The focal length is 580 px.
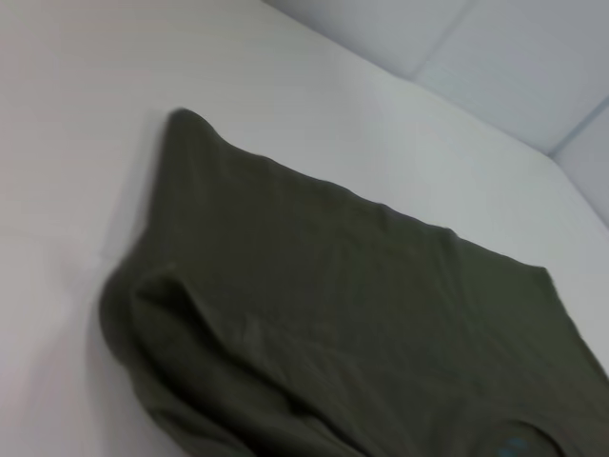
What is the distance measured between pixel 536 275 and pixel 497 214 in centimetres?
10.7

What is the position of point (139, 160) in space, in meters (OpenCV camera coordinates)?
(-0.108, -0.049, 0.395)

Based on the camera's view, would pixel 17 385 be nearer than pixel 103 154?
Yes

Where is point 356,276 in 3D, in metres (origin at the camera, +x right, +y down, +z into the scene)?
(0.045, 0.034, 0.443)

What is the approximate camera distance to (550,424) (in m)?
0.452

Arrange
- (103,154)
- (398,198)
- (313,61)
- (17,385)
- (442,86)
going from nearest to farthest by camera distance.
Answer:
(17,385) → (103,154) → (398,198) → (313,61) → (442,86)

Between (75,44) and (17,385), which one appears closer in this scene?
(17,385)

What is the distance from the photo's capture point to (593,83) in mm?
1014

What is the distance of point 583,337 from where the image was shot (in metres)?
0.612

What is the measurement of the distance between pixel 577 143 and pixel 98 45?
91.9 centimetres

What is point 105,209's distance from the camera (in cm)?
34.4

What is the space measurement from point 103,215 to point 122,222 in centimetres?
1.1

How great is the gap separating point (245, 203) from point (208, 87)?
15.7cm

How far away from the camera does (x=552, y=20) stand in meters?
0.907

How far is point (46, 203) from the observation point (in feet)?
1.054

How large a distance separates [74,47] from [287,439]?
0.335 m

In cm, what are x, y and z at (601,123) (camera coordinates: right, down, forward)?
(54.7, -19.7, 105.5)

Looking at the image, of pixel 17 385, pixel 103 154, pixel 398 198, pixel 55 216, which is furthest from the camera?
pixel 398 198

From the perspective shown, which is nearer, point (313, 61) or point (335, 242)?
point (335, 242)

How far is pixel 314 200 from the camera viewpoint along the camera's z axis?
486 millimetres

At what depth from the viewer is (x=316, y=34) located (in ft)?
2.679

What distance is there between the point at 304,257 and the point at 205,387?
0.505ft

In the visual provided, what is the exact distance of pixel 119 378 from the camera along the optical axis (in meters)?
0.271
